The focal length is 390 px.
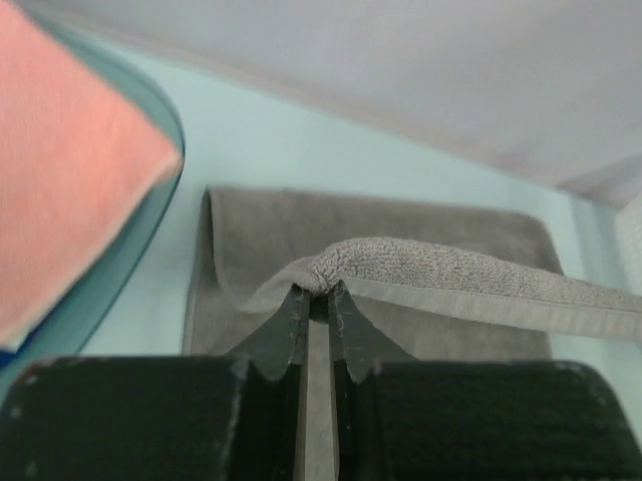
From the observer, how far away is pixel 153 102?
29.8 centimetres

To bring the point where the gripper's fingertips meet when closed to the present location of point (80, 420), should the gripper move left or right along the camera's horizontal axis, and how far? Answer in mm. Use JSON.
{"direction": "left", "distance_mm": 18}

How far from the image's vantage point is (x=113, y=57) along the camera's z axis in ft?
1.18

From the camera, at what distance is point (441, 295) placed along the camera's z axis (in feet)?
0.61

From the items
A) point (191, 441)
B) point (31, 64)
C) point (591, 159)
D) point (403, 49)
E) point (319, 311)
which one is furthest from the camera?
point (591, 159)

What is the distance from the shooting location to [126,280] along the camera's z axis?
11.08 inches

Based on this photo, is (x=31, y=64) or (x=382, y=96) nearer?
(x=31, y=64)

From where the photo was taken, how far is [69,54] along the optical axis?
0.832 ft

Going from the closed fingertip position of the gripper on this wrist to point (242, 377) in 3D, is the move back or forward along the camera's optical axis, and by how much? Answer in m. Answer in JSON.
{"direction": "back", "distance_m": 0.116}

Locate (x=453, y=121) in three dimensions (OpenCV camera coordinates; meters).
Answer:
(0.138, -0.130, 0.417)

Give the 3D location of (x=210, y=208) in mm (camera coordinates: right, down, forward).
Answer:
(-97, -29, 331)

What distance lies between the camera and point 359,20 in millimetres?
321

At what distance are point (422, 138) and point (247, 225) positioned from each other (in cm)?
23.3

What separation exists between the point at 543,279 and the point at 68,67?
0.32 metres

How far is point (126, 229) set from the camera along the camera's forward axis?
27.1 cm

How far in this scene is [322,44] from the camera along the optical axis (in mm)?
346

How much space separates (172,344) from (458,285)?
0.670ft

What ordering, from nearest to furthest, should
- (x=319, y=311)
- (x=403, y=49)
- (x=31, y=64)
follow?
(x=319, y=311), (x=31, y=64), (x=403, y=49)

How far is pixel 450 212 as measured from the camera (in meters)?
0.43

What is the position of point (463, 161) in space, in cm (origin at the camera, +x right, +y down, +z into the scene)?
(16.8, -9.9, 47.0)

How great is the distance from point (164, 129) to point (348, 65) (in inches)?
7.29

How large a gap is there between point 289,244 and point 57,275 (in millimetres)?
173

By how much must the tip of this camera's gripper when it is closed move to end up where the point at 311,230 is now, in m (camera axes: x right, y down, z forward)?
(-0.010, -0.029, 0.203)

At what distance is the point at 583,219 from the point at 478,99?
25.0 centimetres

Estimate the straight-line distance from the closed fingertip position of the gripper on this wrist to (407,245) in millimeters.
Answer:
50

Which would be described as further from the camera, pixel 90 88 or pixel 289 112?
pixel 289 112

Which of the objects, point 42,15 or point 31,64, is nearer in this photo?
point 31,64
